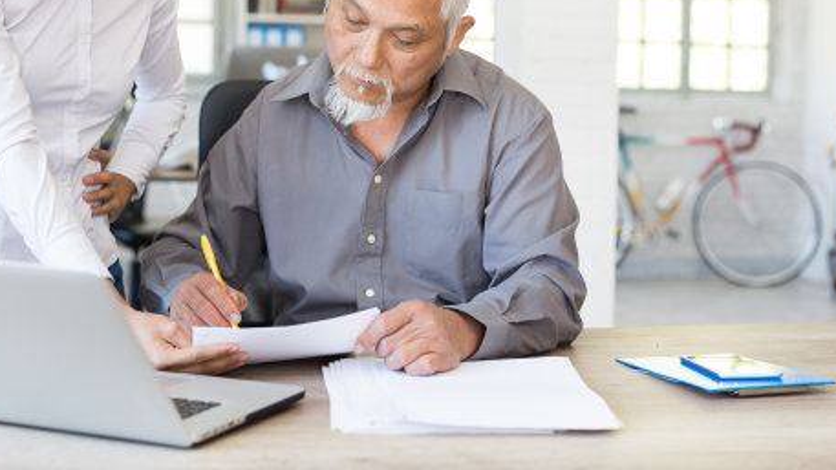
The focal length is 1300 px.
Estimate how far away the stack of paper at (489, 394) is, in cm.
137.1
